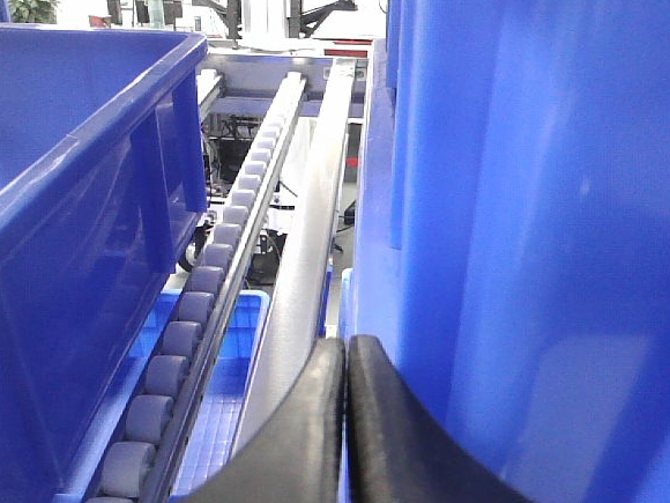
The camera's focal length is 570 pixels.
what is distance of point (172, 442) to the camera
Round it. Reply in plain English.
The depth is 38 cm.

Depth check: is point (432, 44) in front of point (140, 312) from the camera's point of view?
yes

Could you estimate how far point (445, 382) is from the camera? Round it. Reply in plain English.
Roughly 13 cm from the viewpoint.

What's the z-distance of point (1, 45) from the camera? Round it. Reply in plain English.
It's roughly 50 cm from the lens.

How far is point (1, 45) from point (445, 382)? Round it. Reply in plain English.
I get 53 cm.

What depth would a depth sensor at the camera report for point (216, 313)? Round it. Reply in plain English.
Around 42 cm.

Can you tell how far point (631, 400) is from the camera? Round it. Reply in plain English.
Looks like 11 cm.

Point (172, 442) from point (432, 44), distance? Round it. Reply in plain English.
approx 34 cm

